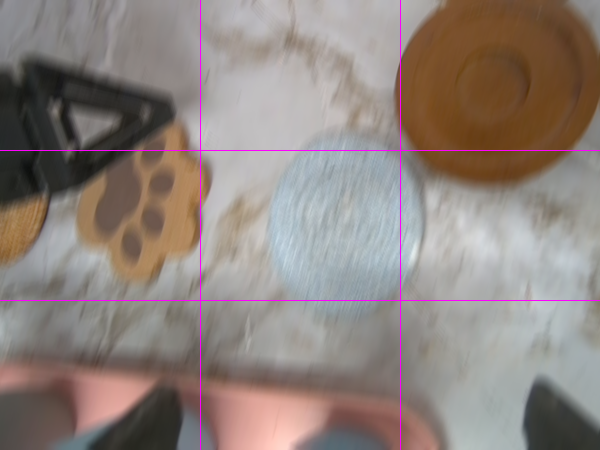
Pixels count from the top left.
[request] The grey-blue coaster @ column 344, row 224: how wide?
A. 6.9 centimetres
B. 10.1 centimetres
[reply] B
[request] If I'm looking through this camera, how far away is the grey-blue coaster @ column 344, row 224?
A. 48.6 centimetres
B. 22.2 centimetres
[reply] B
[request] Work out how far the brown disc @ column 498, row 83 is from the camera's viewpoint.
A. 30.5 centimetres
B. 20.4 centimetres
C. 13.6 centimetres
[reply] B
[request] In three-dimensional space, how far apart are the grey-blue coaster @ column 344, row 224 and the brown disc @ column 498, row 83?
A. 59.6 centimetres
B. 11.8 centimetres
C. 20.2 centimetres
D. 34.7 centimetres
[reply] B
